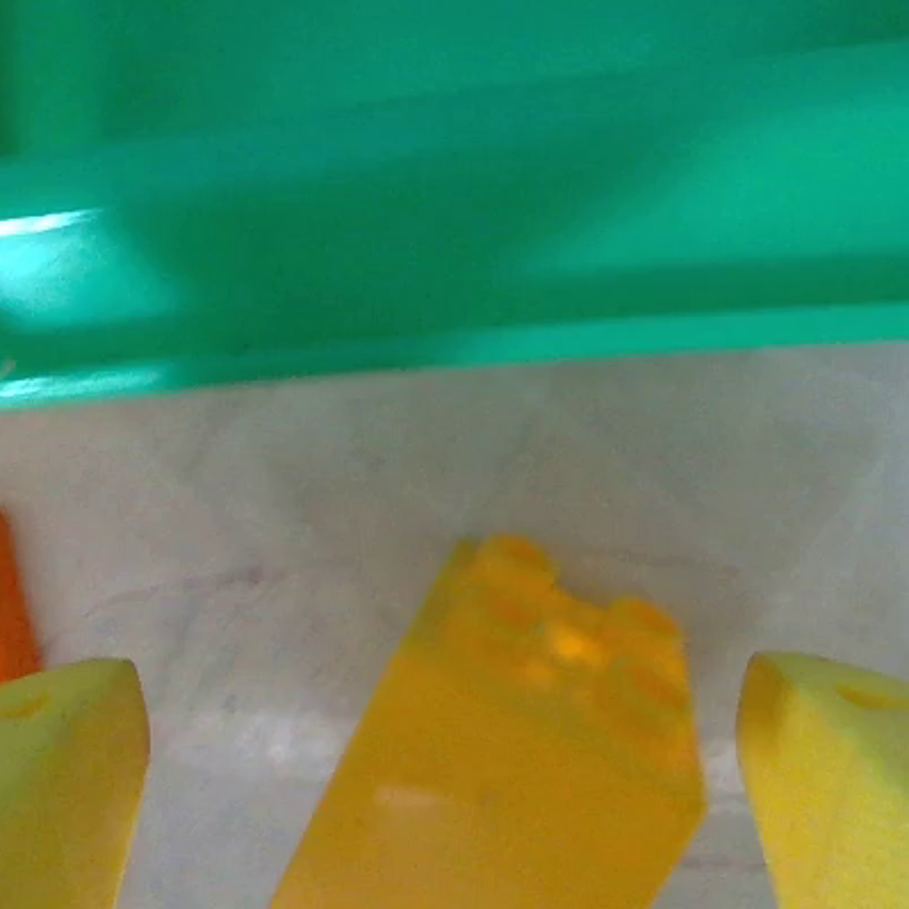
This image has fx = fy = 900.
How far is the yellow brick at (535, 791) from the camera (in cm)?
8.0
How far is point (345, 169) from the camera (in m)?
0.066
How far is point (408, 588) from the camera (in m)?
0.117
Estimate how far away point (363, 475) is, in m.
0.116
